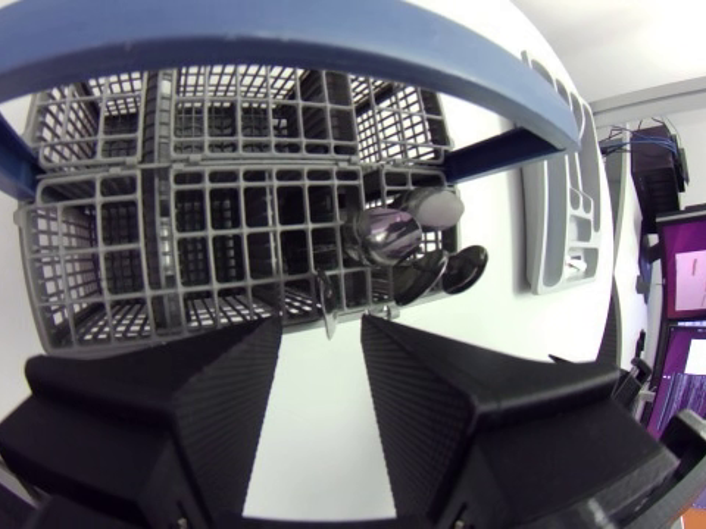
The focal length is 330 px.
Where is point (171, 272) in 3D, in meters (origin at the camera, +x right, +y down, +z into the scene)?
(-0.074, 0.004, 0.123)

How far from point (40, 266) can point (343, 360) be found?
0.249 metres

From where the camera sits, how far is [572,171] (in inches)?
20.36

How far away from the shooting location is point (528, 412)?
0.141 ft

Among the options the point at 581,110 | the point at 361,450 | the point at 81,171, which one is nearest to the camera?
the point at 81,171

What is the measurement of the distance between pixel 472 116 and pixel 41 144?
1.421ft

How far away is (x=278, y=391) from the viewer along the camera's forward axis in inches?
10.37

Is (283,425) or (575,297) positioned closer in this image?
(283,425)

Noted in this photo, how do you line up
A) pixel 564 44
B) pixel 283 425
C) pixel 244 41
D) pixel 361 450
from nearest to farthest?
pixel 244 41 → pixel 283 425 → pixel 361 450 → pixel 564 44

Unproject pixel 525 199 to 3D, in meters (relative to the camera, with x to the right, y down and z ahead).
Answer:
(0.251, -0.089, 0.428)

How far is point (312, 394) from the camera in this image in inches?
11.00

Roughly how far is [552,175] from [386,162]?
0.421 meters

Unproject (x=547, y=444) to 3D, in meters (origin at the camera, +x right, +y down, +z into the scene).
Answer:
(0.030, 0.028, 0.039)

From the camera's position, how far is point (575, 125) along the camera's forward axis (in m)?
0.103

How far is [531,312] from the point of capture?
0.456 m

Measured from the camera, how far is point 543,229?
0.394 meters

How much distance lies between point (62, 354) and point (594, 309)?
87.2cm

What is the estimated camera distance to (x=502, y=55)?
6.3 centimetres

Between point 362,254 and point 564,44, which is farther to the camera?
point 564,44

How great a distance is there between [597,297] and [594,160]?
31.9 cm

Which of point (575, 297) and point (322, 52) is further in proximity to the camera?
point (575, 297)

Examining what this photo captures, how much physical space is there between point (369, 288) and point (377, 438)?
235 mm

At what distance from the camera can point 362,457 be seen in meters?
0.310
